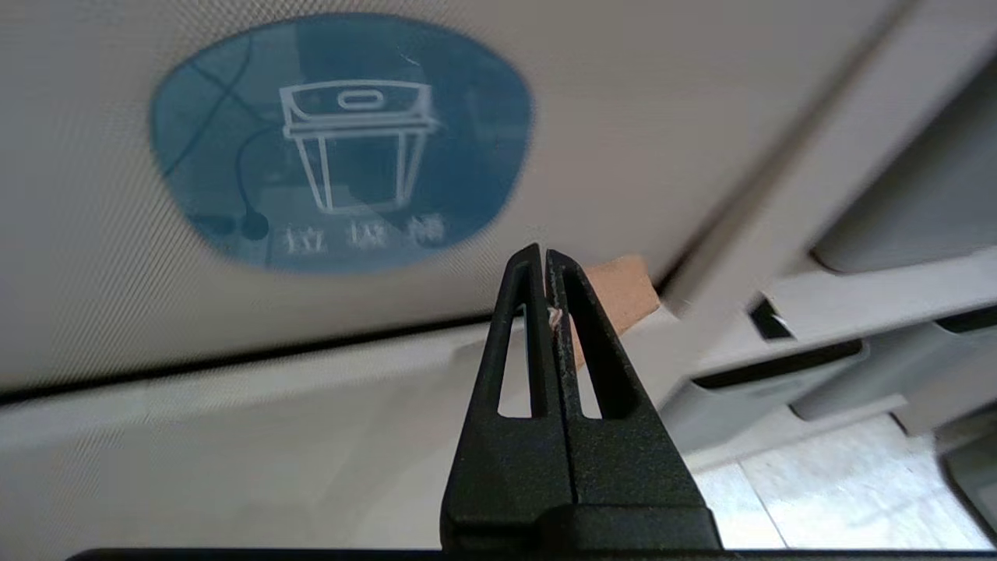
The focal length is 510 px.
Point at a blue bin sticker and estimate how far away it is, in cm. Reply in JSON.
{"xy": [340, 121], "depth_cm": 13.2}
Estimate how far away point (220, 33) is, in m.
0.104
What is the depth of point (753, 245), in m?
0.244
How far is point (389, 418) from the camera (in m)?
0.255
